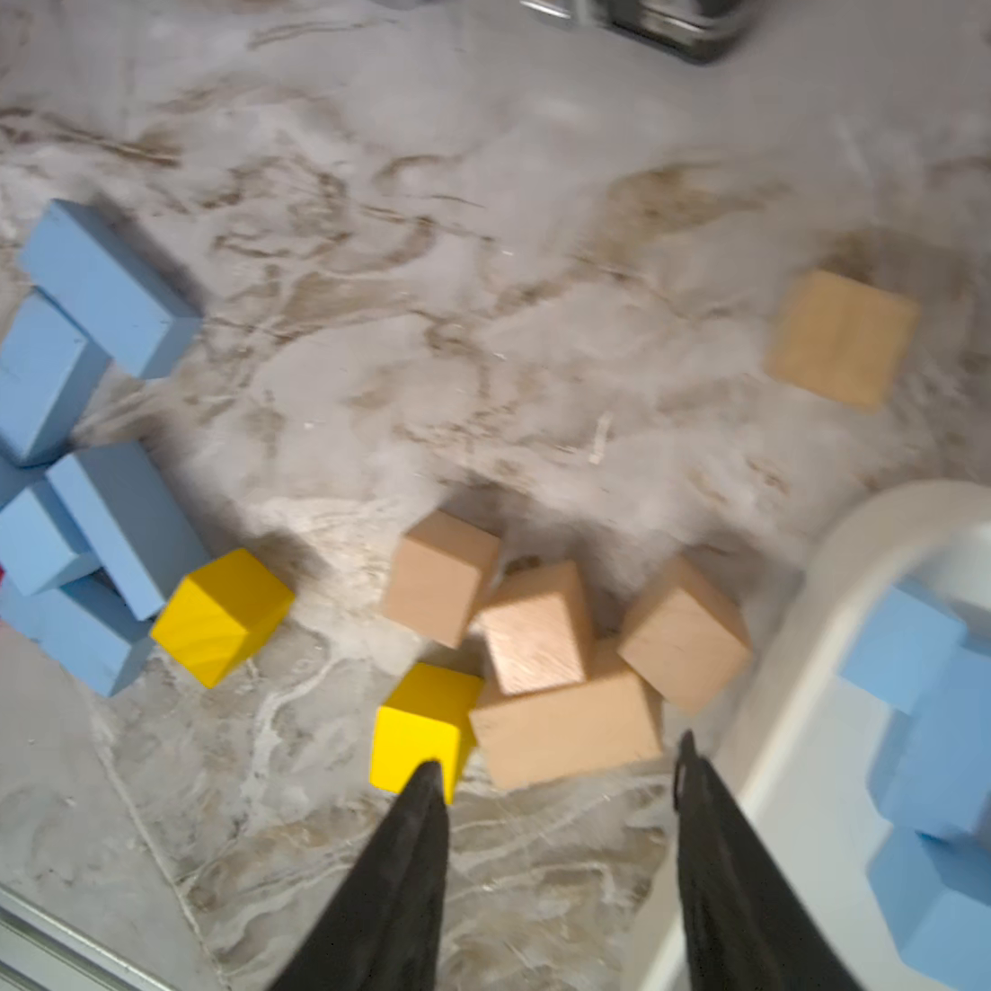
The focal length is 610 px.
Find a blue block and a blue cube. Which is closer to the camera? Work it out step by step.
Blue block: at (112, 292), depth ≈ 21.6 cm
Blue cube: at (957, 917), depth ≈ 18.3 cm
Comparison: 18.3 < 21.6
Closer to the camera: blue cube
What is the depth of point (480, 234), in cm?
20.6
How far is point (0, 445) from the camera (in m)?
0.23
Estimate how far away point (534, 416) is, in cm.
21.3
